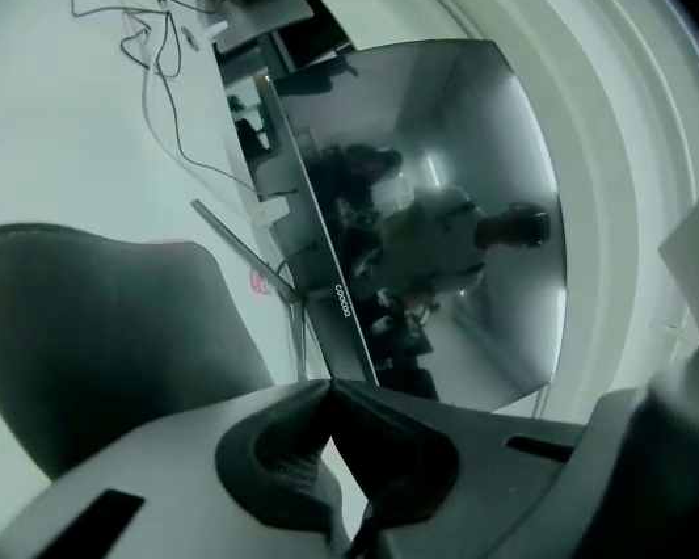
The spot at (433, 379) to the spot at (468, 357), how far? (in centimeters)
6.3 centimetres.

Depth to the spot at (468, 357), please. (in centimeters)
26.9 centimetres.

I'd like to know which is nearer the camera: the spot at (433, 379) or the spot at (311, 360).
The spot at (433, 379).

